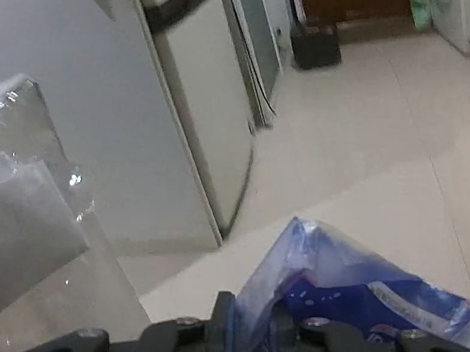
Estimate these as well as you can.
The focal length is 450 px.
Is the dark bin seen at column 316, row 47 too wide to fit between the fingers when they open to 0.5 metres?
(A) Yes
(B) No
B
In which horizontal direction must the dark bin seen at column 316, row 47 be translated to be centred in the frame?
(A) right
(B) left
B
